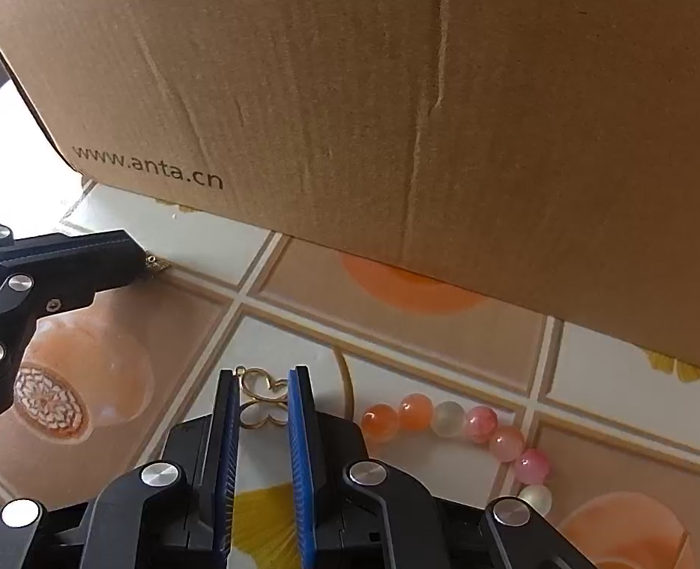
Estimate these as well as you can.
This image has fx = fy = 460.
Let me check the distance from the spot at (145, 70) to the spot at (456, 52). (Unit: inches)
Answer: around 3.3 inches
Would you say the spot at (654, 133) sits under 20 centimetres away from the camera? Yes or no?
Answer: yes
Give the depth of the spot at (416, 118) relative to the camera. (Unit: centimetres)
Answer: around 10.0 centimetres
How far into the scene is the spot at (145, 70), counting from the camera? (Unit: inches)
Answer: around 4.3 inches
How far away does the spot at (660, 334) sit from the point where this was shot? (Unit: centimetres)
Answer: around 12.8 centimetres
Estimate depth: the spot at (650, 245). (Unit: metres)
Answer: around 0.104 metres
